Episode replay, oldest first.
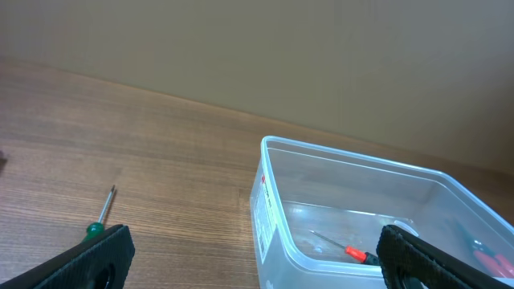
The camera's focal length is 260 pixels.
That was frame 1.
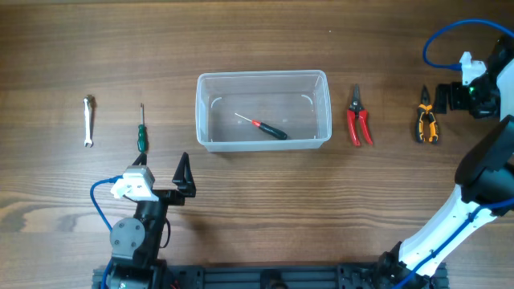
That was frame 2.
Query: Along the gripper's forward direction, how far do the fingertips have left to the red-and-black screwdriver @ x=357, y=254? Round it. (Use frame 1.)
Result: About 17 cm along the axis.
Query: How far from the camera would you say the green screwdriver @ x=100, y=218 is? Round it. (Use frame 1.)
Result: The green screwdriver @ x=100, y=218 sits about 27 cm away.
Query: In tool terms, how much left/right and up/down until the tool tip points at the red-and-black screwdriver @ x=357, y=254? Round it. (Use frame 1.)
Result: 13 cm right and 20 cm down to line up with the red-and-black screwdriver @ x=357, y=254.
